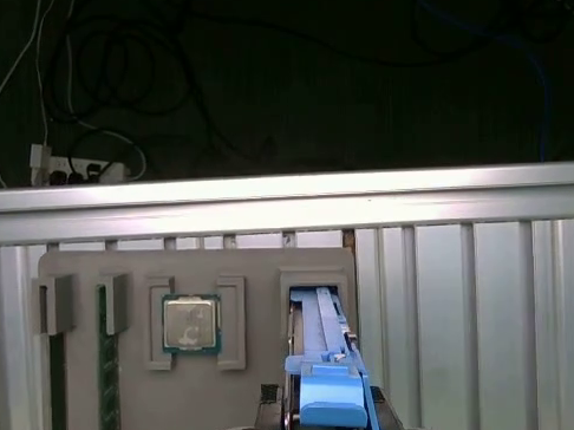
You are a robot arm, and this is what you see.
Could you tell me the width of the processor chip at pixel (190, 323)? Reply in plain English. -> The width across the processor chip at pixel (190, 323) works out to 36mm.
Which lies at a shorter distance from the camera: the disk at pixel (321, 326) or the processor chip at pixel (190, 323)? Reply in plain English. -> When the disk at pixel (321, 326) and the processor chip at pixel (190, 323) are compared by distance to the camera, the closer is the disk.
What's the camera's distance to the grey holder at pixel (258, 267)? Reply in plain English. -> The image puts the grey holder at pixel (258, 267) at a depth of 308mm.
